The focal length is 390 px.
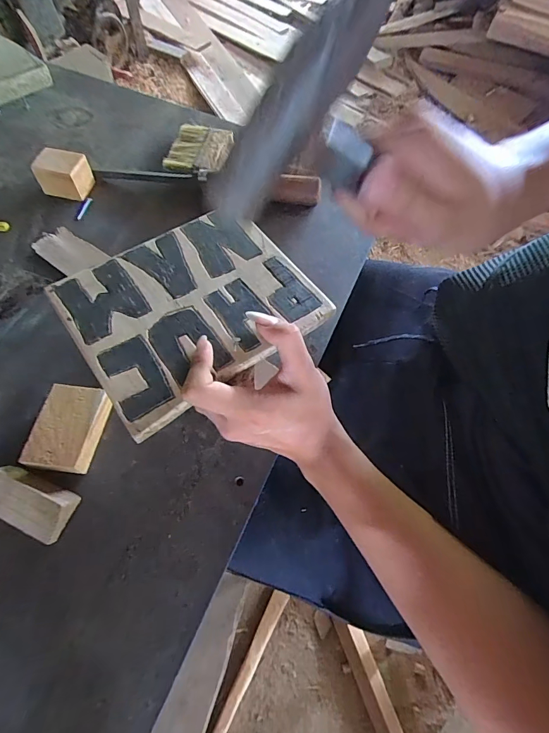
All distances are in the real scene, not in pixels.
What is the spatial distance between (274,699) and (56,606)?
783 mm

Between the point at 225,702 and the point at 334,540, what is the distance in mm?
776

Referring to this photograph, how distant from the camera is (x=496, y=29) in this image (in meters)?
1.729

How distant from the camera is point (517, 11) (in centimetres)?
165.7

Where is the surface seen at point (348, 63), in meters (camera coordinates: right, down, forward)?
(0.025, -0.102, 0.132)

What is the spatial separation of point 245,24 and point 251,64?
325mm

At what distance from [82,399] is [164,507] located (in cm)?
11.7

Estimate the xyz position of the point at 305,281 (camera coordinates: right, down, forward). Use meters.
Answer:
(0.025, -0.071, 0.325)

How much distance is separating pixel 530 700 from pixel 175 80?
2.397 m

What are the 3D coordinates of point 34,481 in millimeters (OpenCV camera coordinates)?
(-194, 93, 317)

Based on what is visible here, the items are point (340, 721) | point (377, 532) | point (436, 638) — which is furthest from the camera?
point (340, 721)

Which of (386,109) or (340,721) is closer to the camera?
(340,721)

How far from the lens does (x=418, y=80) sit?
80.01 inches

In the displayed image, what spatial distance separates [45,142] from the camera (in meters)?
0.530

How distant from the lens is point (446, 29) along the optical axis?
6.632ft

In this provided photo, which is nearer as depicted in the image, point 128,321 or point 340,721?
point 128,321

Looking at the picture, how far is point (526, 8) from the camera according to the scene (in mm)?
1641

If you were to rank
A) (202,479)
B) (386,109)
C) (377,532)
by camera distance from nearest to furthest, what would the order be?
(377,532), (202,479), (386,109)

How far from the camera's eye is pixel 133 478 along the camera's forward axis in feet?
1.087

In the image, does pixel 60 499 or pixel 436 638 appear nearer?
pixel 436 638

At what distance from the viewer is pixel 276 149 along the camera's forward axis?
0.481 feet

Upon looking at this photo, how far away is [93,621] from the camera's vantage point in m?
0.289

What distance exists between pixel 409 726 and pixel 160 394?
984 millimetres
